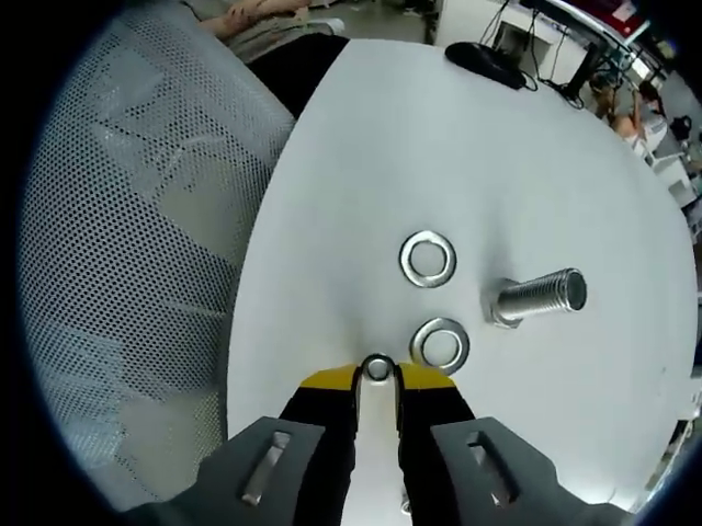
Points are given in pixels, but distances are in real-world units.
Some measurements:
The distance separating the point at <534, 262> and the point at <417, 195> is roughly 10 cm.
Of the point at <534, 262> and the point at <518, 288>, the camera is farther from the point at <534, 262>.
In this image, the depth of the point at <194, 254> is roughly 14 cm.
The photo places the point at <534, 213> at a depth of 15 cm.
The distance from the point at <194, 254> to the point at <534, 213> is 27 cm.
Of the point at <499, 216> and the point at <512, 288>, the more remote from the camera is the point at <499, 216>.
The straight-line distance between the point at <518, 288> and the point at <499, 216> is 7 cm.
